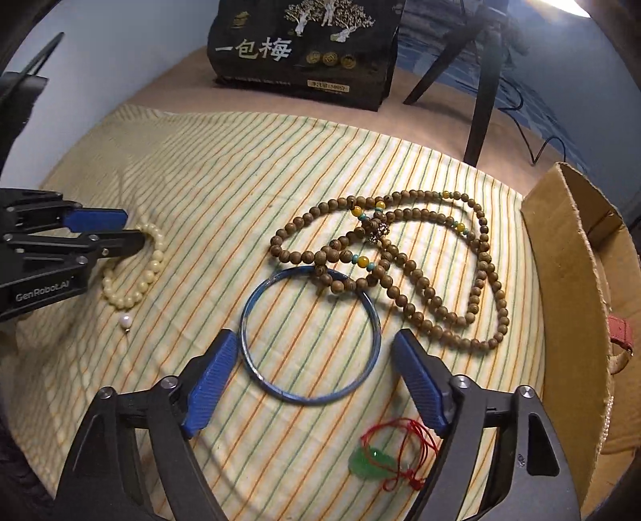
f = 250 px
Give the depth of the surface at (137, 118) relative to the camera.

About 220 millimeters.

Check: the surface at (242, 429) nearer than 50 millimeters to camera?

No.

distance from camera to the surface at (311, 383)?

About 106 millimeters.

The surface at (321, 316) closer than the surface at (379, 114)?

Yes.

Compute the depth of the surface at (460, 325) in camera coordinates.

About 116 millimeters.

